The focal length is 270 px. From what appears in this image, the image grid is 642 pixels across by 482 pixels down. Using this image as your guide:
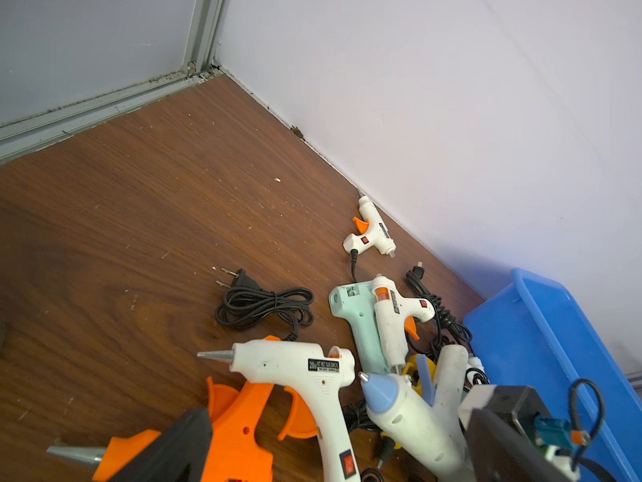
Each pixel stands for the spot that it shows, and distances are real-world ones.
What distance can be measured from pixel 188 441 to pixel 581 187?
0.619 meters

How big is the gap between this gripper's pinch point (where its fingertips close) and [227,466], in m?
0.132

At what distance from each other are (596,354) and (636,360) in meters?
0.236

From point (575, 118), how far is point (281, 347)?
51.7 centimetres

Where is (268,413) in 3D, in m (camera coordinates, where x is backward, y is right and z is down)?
(-0.222, -0.044, 0.136)

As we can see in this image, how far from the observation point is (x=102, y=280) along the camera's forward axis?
214 millimetres

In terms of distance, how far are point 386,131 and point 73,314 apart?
482 mm

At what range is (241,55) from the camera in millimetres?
506

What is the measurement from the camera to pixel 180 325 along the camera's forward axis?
0.224m

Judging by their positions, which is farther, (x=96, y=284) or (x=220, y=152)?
(x=220, y=152)

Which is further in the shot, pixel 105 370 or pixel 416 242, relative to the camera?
pixel 416 242

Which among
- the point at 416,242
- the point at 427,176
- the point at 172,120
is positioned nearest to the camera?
the point at 172,120

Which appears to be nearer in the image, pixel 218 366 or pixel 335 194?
pixel 218 366

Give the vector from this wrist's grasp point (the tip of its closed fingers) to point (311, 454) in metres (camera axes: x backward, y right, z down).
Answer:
(-0.130, -0.012, 0.114)

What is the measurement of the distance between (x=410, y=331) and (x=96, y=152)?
0.376 m

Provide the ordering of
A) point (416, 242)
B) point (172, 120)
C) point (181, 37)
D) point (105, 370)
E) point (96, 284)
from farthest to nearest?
point (416, 242) > point (181, 37) > point (172, 120) > point (96, 284) > point (105, 370)

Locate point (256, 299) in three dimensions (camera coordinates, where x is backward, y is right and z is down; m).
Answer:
(-0.258, -0.061, 0.053)

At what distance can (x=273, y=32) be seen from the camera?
0.473 m

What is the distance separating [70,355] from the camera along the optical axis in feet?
0.587

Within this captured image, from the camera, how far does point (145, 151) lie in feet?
1.013

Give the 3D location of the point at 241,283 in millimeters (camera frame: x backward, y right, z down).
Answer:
(-258, -75, 39)

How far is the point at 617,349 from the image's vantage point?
590 mm

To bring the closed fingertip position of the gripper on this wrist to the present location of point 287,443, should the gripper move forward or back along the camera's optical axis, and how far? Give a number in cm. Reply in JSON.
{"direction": "forward", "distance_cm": 12.4}

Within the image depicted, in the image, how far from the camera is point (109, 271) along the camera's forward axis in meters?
0.220

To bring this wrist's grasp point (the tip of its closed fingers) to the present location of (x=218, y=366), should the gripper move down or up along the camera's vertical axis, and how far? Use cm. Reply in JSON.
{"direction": "down", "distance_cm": 4.1}

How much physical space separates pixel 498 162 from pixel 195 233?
488 millimetres

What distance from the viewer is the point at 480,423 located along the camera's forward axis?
79mm
